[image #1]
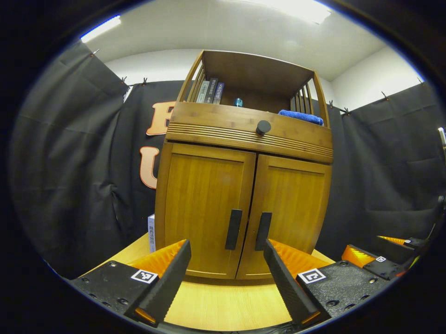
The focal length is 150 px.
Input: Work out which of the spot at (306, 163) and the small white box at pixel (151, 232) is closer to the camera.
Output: spot at (306, 163)
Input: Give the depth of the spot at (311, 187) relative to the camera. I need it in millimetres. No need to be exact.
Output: 427
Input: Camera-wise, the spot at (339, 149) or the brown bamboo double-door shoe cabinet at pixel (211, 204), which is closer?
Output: brown bamboo double-door shoe cabinet at pixel (211, 204)
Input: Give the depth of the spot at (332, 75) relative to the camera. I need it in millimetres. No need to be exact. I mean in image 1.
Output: 1120
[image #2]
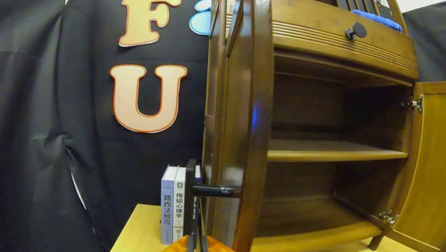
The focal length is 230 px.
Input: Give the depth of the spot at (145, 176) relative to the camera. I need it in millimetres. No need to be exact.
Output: 463
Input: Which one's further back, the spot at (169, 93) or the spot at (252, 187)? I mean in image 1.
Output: spot at (169, 93)
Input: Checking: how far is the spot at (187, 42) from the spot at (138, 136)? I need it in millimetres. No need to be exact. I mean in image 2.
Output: 257
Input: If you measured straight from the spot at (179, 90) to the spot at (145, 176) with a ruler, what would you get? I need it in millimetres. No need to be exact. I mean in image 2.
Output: 226
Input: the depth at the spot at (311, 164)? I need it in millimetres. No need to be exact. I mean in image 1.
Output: 427
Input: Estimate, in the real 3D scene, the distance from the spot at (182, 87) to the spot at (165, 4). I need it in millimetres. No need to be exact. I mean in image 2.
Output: 239
